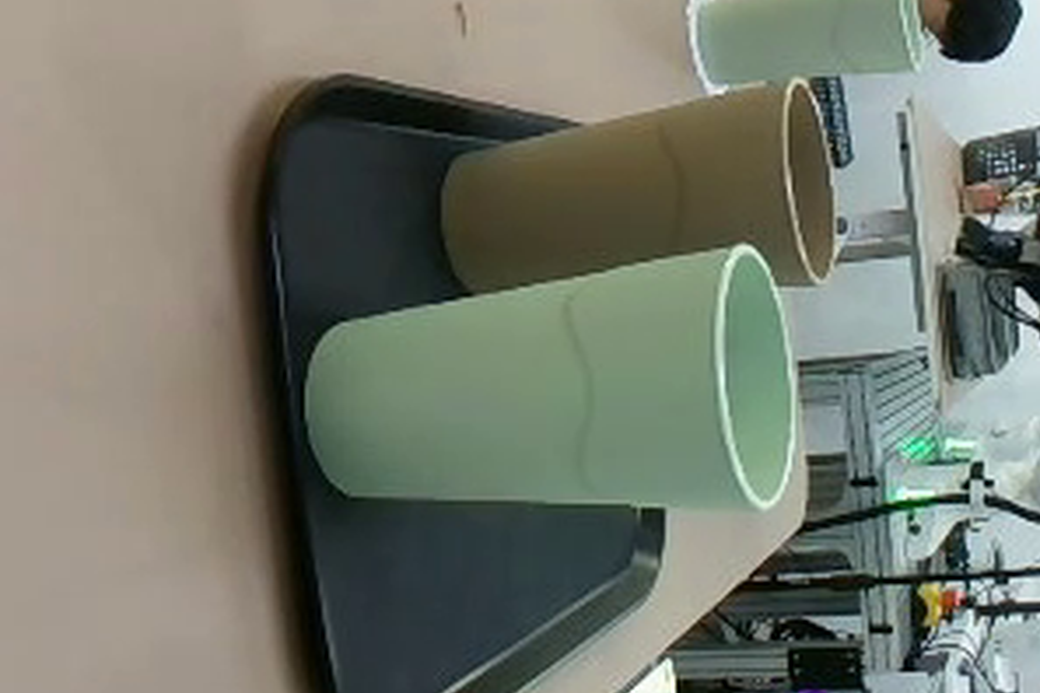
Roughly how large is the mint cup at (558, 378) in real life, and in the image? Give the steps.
True size: about 17.3 cm
Edges: (306, 378), (793, 378)
Size in pixels = 793 - 306 = 487 px
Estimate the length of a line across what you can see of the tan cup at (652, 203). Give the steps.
True size: about 17.0 cm
Edges: (446, 231), (832, 179)
Size in pixels = sqrt((832 - 446)^2 + (231 - 179)^2) = 389 px
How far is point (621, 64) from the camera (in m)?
0.774
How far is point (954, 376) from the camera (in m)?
2.407
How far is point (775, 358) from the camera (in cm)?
45.0
